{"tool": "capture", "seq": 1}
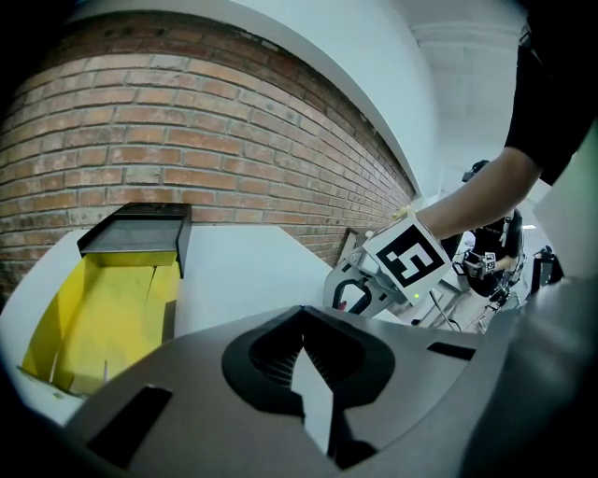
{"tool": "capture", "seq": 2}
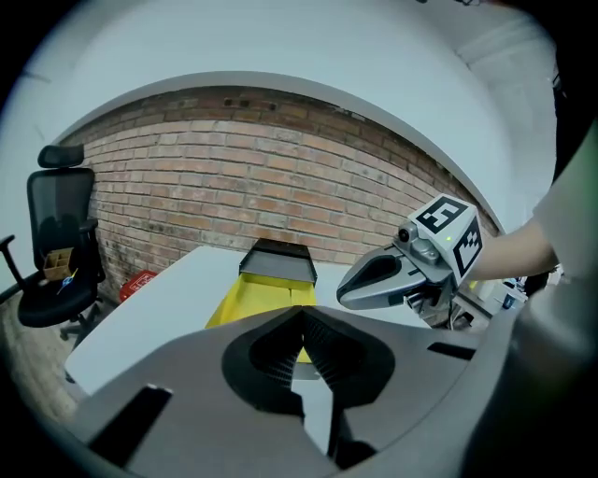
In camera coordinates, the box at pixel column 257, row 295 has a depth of 34cm.
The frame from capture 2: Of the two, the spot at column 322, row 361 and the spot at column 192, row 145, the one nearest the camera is the spot at column 322, row 361.
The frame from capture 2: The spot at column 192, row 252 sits 47cm from the camera.
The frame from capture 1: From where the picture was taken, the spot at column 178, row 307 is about 16cm away.
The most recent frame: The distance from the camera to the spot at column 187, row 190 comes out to 49cm.
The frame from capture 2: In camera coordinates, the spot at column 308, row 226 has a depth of 60cm.
